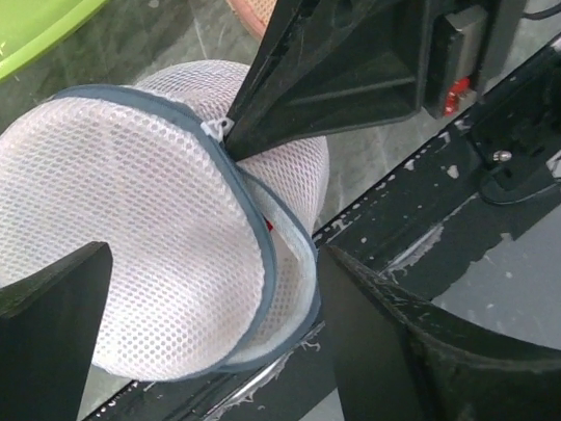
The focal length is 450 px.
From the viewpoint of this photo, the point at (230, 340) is 8.6 inches away.
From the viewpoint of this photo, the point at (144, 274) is 8.4 inches away.
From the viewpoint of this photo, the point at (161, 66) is 13.2 inches away.
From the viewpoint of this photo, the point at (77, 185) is 7.8 inches away.
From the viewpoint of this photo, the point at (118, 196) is 7.7 inches away.
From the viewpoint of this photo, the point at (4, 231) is 8.3 inches away.
